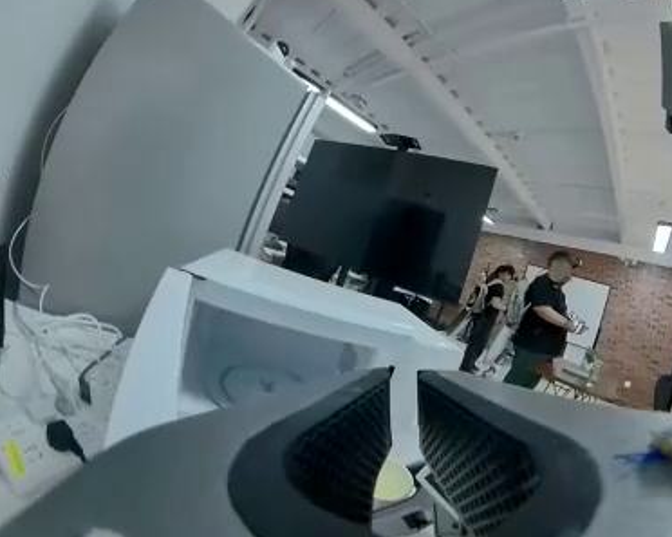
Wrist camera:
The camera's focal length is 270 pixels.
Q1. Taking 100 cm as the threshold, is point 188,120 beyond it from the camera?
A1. No

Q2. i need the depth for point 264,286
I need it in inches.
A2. Approx. 18.6 in

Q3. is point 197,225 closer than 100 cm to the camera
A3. Yes

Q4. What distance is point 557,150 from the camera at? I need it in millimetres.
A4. Approx. 2227 mm

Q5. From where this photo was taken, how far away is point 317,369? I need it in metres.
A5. Approx. 0.667 m

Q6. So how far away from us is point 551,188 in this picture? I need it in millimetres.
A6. Approx. 3046 mm

